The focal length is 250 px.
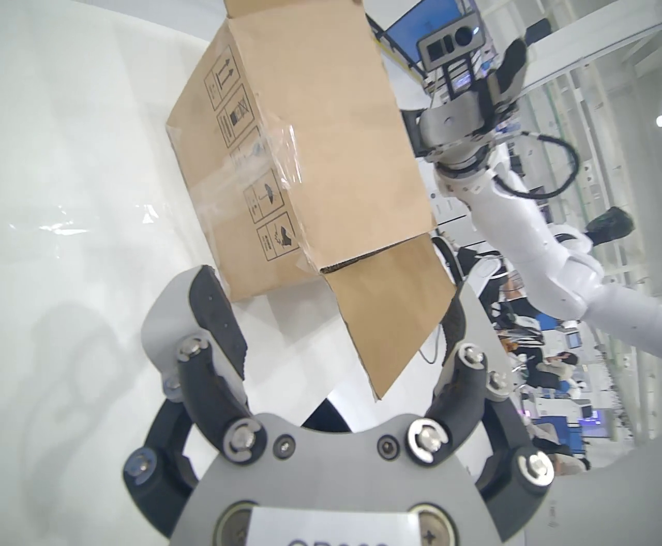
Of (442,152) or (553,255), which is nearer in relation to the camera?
(442,152)

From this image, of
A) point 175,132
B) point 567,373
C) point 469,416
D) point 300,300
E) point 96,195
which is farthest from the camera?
point 567,373

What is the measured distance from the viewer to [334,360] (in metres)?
0.422

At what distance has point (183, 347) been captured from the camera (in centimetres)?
7.5

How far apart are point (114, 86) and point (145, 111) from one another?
38 millimetres

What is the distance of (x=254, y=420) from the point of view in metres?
0.062

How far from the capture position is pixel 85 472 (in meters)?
0.176

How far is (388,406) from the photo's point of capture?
1622 mm

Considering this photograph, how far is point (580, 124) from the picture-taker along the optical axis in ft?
15.930

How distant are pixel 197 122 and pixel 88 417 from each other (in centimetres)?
29.1

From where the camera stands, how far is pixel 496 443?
0.233 ft

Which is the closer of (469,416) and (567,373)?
(469,416)

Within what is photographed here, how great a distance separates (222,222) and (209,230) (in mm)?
35

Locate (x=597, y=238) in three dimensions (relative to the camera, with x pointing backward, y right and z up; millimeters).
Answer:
(-1468, 1667, 220)

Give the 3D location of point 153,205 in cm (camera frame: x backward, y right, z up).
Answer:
(-26.6, -20.4, 7.5)

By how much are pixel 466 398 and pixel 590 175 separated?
7566 millimetres

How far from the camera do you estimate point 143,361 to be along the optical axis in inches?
8.96

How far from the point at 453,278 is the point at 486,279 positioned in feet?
1.008

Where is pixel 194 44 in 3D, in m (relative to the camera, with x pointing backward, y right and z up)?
(-0.345, -0.216, 0.344)

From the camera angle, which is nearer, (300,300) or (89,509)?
(89,509)

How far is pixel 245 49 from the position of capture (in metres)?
0.193

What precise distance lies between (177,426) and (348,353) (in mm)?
401

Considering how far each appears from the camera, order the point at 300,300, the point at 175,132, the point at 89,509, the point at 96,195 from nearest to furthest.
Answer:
the point at 89,509
the point at 96,195
the point at 175,132
the point at 300,300
